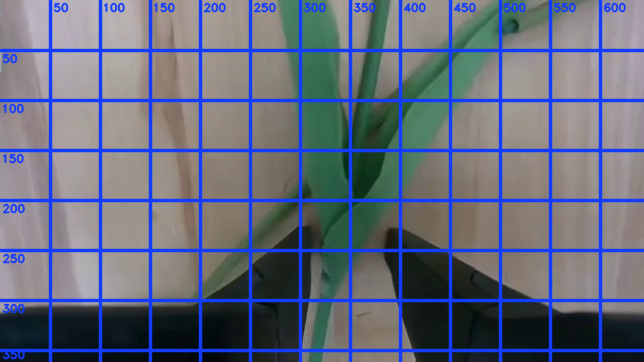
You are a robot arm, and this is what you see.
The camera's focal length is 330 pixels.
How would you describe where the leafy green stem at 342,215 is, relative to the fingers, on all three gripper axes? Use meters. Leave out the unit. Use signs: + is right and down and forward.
(-0.005, -0.013, -0.009)
